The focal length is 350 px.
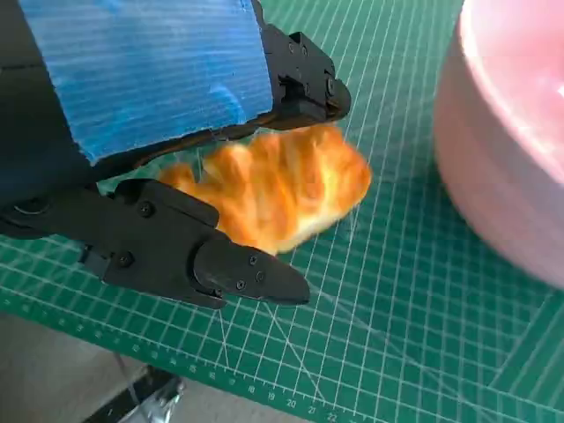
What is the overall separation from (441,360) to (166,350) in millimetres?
136

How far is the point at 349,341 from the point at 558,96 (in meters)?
0.217

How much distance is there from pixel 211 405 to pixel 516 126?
0.168 m

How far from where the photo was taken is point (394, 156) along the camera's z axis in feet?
0.764

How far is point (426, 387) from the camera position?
0.167 m

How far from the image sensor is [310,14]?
0.301 meters

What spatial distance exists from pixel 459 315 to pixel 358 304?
56mm

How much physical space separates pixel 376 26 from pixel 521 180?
0.760 ft

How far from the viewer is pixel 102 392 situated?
0.508ft

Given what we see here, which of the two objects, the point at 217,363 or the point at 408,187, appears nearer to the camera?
the point at 217,363

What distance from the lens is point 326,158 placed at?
17.0 centimetres

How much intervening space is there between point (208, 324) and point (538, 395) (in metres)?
0.168

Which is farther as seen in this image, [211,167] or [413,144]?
[413,144]

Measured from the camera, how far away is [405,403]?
16.2 centimetres

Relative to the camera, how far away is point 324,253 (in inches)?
7.70

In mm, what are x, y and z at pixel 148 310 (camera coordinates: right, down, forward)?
(-66, 48, 171)

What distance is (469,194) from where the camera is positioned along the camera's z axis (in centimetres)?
15.9

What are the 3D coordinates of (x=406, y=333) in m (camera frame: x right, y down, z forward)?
(0.065, 0.062, 0.178)

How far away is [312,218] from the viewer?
0.559 ft

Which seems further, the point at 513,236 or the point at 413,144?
the point at 413,144

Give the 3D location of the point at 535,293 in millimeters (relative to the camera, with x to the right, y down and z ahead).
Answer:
(146, 46, 196)
